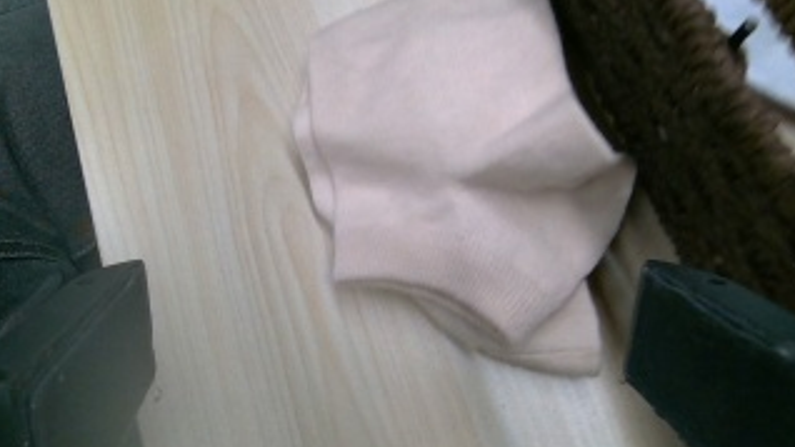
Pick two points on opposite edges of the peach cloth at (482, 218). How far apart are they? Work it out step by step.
Actual size ≈ 13.4 cm
Opposite edges: (382, 4), (553, 371)
Apparent size = √((553 - 382)² + (371 - 4)²) = 405 px
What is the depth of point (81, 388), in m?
0.070
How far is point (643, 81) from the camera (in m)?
0.159
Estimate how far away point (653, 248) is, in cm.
17.7
